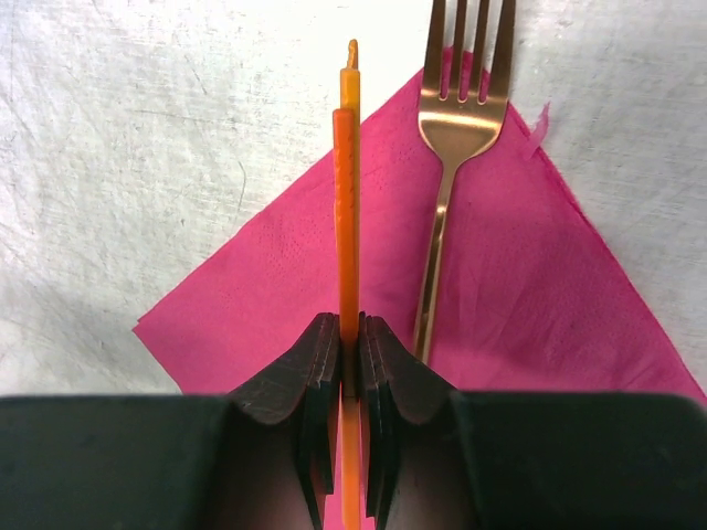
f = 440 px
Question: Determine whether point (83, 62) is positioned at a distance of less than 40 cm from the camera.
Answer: yep

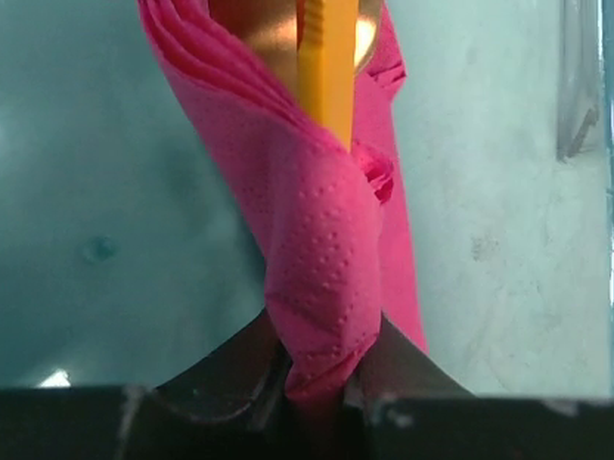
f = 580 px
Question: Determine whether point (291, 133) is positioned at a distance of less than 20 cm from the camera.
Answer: yep

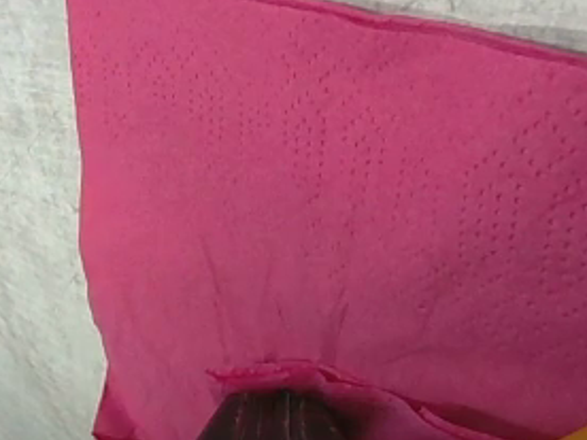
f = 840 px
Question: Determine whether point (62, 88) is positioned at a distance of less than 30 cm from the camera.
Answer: yep

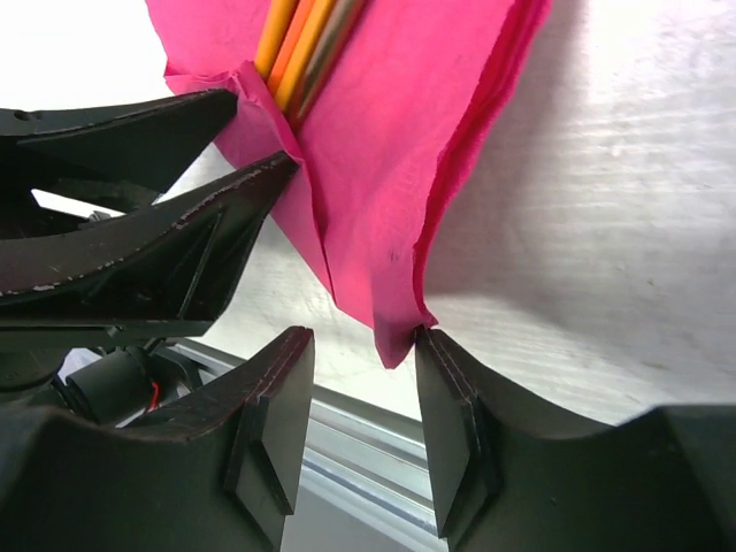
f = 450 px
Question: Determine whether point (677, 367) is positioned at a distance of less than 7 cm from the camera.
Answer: nope

